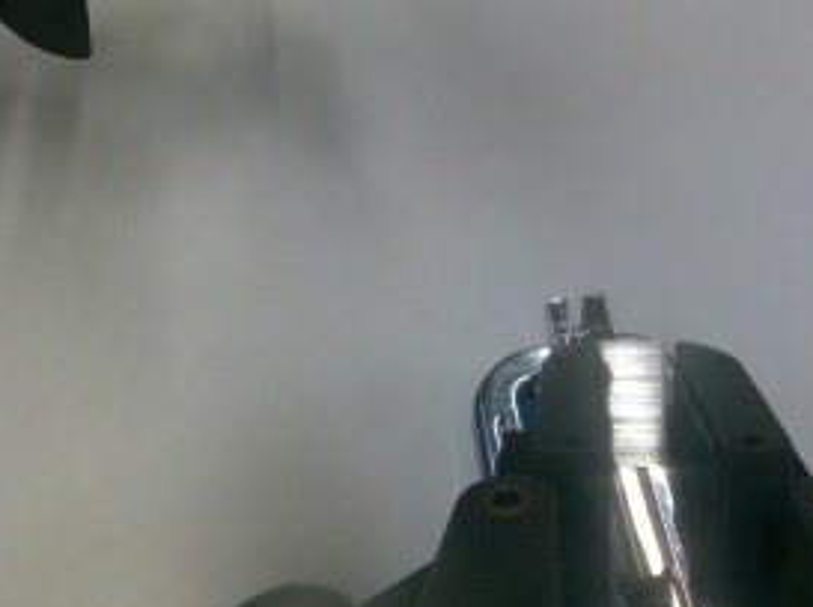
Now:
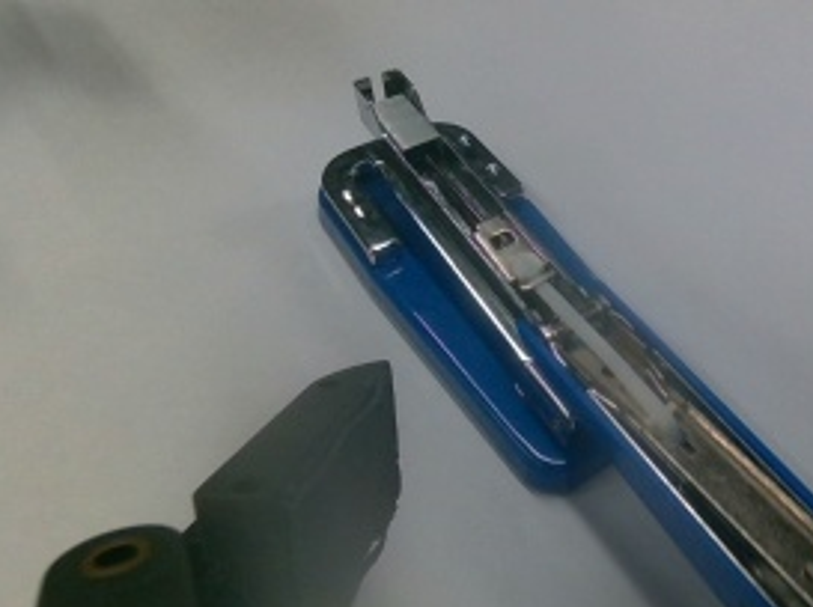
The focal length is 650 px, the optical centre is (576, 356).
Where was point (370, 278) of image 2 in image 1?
hidden
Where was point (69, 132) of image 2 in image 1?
[261, 202]
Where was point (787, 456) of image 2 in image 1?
out of view
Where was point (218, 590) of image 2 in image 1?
on the gripper
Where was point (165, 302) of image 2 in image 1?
[274, 474]
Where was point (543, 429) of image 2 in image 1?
out of view
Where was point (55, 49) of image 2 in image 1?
[284, 87]
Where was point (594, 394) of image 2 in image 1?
out of view
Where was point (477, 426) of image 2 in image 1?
out of view
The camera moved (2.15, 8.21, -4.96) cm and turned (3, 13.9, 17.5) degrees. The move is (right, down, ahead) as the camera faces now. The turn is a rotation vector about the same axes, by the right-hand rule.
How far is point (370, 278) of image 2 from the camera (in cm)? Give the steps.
Same point in image 1: hidden, so can't triangulate
Estimated depth ≈ 18.7 cm
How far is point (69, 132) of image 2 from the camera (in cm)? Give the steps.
Same point in image 1: (261, 202)
Lens distortion: small
Without the rotation = (261, 202) rotated by (-3, -13.9, -17.5) degrees = (7, 358)
Disparity in y = 358 - 132 = 226 px
Pixels from centre = 358 - 356 = 2 px
Depth = (focal length * move down - pixels from centre * move ahead) / disparity = (650 * 8.21 - 2 * (-4.96)) / 226 = (5336.5 - (-9.92)) / 226 = 5346.42 / 226 = 23.7 cm
